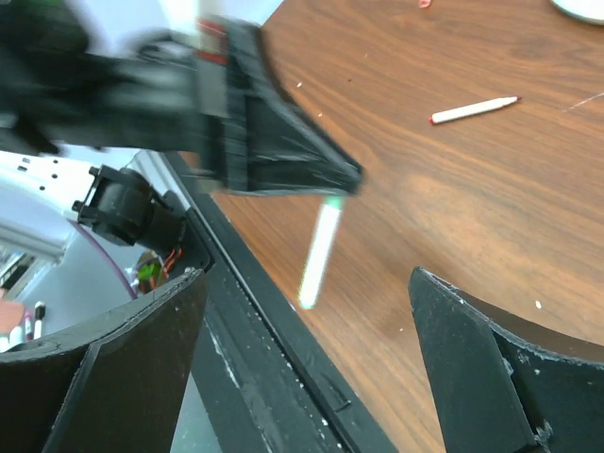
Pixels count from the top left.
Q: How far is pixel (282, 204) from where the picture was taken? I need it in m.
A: 0.480
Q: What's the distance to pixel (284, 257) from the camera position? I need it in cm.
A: 44.3
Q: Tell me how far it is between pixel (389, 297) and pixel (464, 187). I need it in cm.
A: 12.9
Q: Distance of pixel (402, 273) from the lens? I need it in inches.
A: 14.0
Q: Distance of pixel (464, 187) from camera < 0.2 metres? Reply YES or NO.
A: NO
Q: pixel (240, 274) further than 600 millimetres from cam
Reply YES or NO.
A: NO
